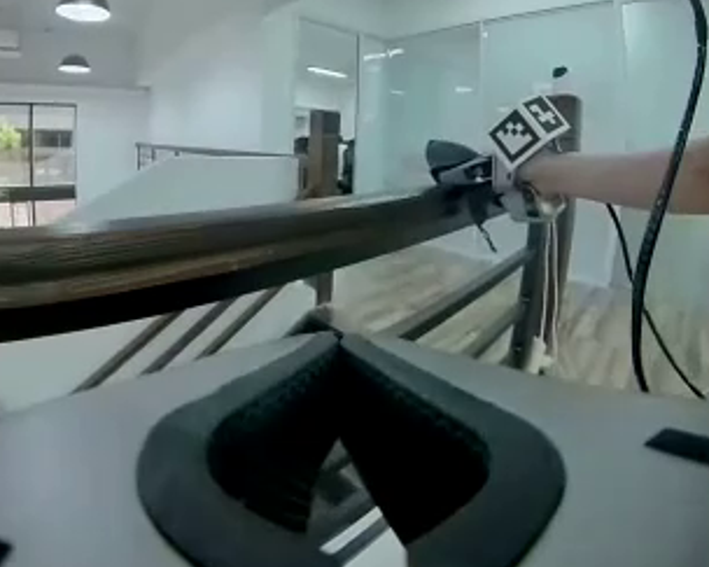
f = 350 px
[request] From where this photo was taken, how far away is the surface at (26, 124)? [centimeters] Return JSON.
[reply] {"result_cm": 447.8}
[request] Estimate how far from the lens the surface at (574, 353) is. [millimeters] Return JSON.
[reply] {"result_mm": 1889}
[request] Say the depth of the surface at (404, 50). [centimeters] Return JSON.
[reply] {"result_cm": 325.9}
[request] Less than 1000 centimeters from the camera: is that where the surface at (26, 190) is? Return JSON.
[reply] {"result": true}
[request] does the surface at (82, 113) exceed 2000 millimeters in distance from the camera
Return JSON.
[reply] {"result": true}
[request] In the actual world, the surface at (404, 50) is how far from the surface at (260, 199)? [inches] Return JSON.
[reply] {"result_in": 106.7}
